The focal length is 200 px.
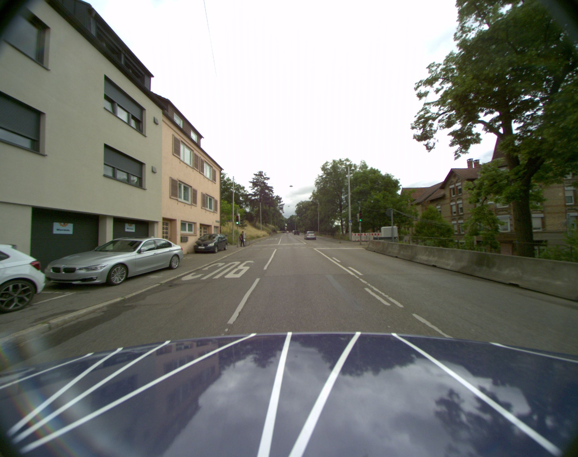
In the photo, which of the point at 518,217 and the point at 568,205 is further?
the point at 568,205

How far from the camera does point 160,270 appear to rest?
8.16 meters

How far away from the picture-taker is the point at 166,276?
833cm

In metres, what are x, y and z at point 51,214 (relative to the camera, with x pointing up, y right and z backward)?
(0.53, -7.70, -6.53)

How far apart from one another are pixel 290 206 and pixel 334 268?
4442cm

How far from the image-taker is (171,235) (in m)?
13.3

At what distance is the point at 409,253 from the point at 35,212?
1492cm

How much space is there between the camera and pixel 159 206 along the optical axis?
11.7 m

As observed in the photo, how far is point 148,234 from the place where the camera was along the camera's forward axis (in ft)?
37.5

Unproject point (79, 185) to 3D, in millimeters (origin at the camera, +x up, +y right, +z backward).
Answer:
(1652, -7690, -7427)

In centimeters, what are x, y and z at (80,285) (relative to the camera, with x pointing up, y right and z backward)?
(-149, -572, -553)

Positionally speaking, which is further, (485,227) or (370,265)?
(485,227)

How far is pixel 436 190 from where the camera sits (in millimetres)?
44005

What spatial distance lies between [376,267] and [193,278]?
8.46 m

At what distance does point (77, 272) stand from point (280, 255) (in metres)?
9.82

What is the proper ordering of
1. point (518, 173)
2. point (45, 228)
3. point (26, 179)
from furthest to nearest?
point (518, 173)
point (45, 228)
point (26, 179)

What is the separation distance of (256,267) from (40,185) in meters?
7.69

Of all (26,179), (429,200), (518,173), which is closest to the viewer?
(26,179)

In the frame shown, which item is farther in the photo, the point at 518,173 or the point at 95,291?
the point at 518,173

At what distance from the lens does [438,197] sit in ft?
125

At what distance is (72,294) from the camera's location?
5.76 m

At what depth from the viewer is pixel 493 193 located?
10745mm

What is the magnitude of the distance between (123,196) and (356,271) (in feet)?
36.9
